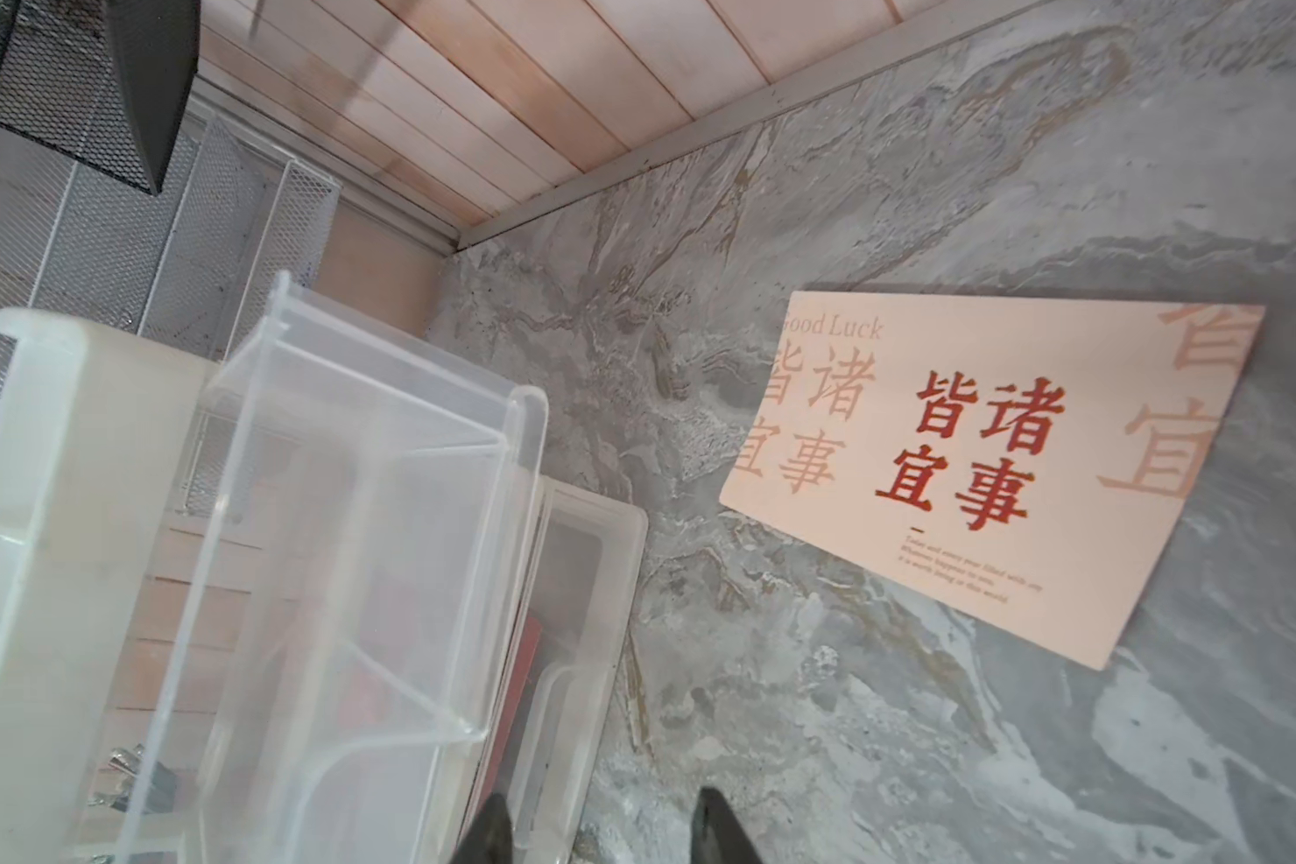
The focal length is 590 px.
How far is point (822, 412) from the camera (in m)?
0.240
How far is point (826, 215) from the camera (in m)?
0.264
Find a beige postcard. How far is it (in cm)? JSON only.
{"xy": [982, 464], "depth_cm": 18.8}
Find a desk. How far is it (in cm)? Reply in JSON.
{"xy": [1165, 838], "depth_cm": 13.8}
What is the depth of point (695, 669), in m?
0.261
